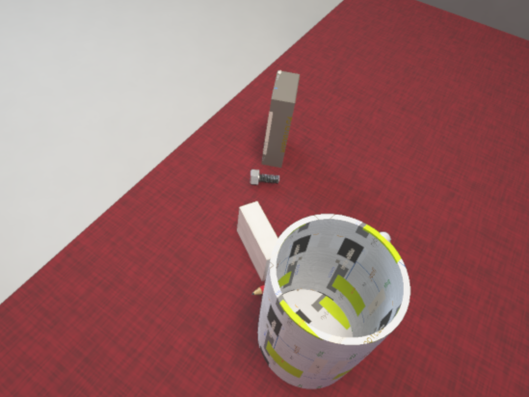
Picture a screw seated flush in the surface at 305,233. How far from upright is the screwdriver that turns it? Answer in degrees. 90
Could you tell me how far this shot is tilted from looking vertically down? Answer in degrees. 37
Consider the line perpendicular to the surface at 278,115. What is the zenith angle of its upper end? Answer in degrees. 90
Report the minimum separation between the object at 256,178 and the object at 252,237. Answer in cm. 5
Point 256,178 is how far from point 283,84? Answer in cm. 10
